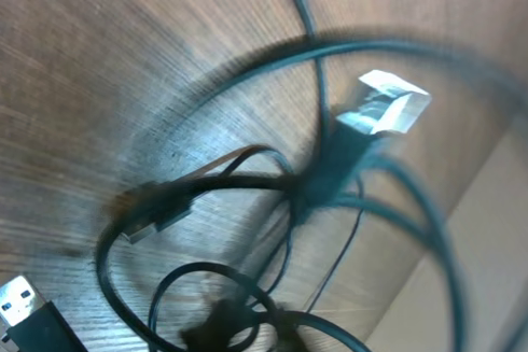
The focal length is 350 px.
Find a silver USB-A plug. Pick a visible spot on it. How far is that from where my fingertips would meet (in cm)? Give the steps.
Where the fingertips would meet: at (249, 318), depth ≈ 9.5 cm
Silver USB-A plug: at (16, 299), depth ≈ 11.9 cm
Forward = object depth - fingertip depth = 11.9 - 9.5 = 2.4 cm
Right of the fingertips ≈ -8.0 cm
Down from the fingertips ≈ 0.3 cm
Distance = √(forward² + right² + down²) = √(2.4² + (-8.0)² + 0.3²) = 8.4 cm
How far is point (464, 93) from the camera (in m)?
0.400
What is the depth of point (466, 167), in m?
0.630
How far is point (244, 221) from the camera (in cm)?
20.6
